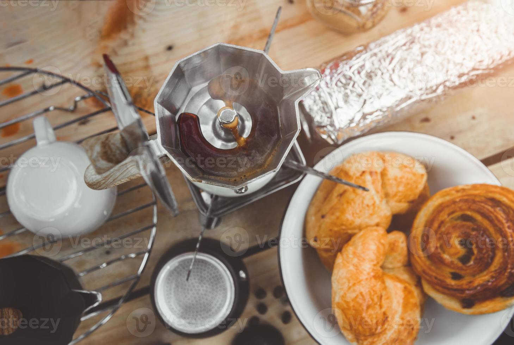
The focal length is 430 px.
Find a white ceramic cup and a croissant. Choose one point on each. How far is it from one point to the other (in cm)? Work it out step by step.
White ceramic cup: at (56, 188), depth: about 32.6 cm
Croissant: at (360, 205), depth: about 32.4 cm
Offset across the image: about 22.8 cm
Depth offset = 32.6 - 32.4 = 0.2 cm
Total distance = sqrt(offset across the image^2 + depth offset^2) = sqrt(22.8^2 + 0.2^2) = 22.8 cm
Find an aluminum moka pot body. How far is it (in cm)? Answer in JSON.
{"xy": [207, 107], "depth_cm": 28.7}
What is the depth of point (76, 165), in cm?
33.0
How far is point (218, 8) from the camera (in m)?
0.400
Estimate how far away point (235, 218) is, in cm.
39.6
